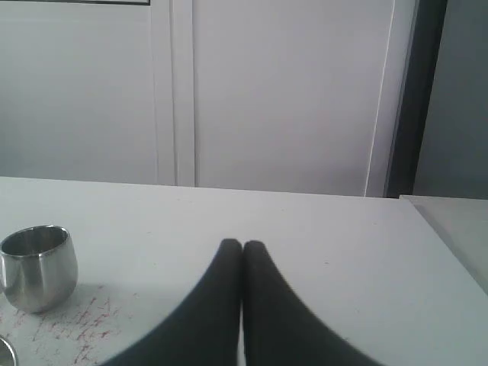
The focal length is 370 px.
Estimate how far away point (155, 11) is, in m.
1.071
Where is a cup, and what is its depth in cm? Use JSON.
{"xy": [38, 267], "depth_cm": 39.0}
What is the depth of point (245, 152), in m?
1.184
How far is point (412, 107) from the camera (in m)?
1.086
